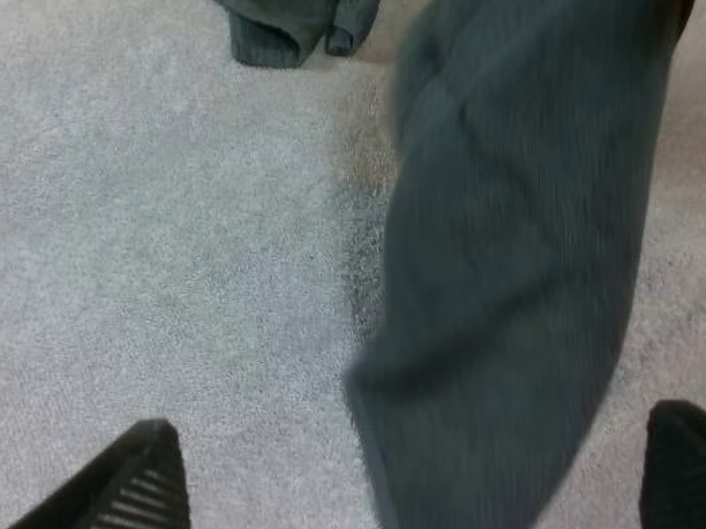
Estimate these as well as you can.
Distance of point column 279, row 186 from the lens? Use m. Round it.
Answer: 0.49
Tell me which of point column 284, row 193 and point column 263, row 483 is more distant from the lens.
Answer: point column 284, row 193
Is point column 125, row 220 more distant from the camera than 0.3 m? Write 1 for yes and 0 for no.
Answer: 1
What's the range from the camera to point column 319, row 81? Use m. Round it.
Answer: 0.54
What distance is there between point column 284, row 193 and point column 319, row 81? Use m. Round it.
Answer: 0.09
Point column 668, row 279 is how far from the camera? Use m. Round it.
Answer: 0.49
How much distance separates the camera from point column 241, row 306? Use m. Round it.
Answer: 0.44
